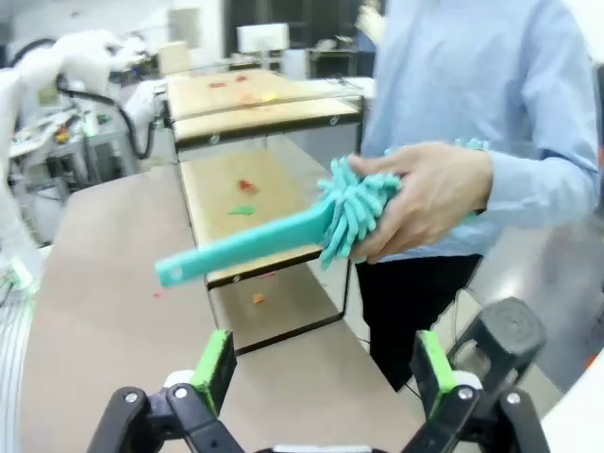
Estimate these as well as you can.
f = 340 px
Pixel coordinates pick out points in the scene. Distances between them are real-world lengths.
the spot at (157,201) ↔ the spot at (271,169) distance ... 49.6cm
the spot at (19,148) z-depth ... 179.0cm
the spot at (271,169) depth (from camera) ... 64.7cm
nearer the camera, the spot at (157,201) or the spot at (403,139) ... The spot at (403,139)
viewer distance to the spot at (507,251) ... 148.3cm
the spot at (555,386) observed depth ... 111.1cm
